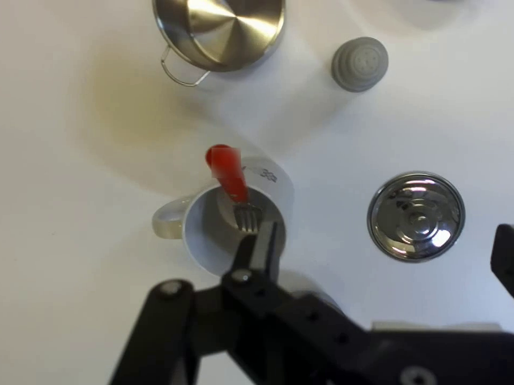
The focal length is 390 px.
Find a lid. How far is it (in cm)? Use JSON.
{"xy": [417, 216], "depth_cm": 39.4}
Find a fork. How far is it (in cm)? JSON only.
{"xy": [236, 188], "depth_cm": 24.8}
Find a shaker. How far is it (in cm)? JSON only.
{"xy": [361, 64], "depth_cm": 28.7}
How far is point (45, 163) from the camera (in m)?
0.391
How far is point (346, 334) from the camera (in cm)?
8.7
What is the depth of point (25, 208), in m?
0.403
